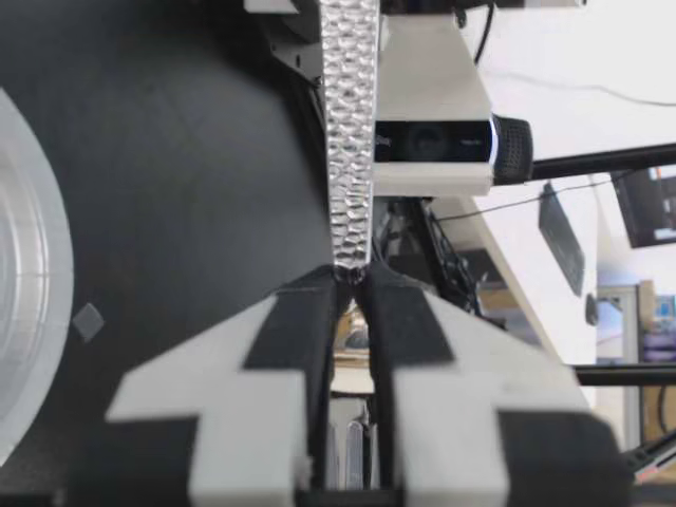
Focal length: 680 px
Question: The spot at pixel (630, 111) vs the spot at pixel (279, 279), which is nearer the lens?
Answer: The spot at pixel (279, 279) is in front.

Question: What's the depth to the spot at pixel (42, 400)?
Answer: Approximately 368 mm.

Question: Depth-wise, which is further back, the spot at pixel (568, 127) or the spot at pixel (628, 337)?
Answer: It would be the spot at pixel (628, 337).

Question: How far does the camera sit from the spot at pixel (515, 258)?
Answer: The spot at pixel (515, 258) sits about 1143 mm away.

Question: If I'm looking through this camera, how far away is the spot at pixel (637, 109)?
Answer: Somewhere near 928 mm.

